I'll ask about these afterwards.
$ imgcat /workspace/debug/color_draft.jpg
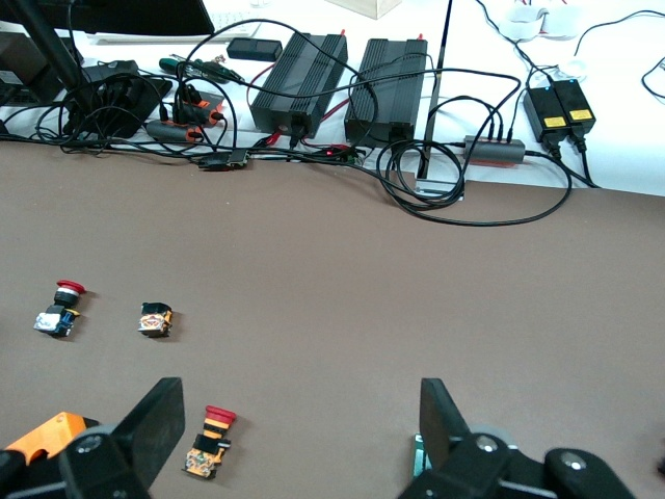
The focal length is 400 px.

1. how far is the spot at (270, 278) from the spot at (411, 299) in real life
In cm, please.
20.8 cm
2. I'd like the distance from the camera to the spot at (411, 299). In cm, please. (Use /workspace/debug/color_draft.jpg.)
55.9 cm
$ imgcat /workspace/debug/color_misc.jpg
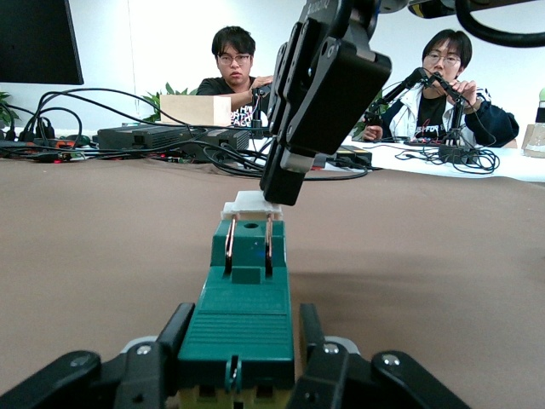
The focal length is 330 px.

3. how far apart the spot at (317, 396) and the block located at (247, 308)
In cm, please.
6.5 cm
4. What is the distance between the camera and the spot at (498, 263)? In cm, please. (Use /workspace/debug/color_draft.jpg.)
57.4 cm
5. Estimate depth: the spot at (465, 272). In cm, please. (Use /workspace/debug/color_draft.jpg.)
57.1 cm
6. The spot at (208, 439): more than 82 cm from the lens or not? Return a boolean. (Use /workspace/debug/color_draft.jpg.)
false
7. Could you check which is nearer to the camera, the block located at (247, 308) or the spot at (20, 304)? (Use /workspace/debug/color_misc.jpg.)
the block located at (247, 308)
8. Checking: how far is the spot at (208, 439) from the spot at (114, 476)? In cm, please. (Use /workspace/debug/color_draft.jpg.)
42.3 cm
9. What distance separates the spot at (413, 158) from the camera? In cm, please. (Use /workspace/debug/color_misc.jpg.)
88.4 cm
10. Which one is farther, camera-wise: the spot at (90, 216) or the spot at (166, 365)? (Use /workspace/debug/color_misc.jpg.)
the spot at (90, 216)
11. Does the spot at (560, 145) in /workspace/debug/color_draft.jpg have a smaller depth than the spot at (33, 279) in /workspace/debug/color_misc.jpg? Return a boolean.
false
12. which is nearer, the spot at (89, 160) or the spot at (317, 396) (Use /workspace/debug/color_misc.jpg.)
the spot at (317, 396)
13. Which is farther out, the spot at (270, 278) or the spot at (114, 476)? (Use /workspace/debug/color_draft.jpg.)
the spot at (270, 278)
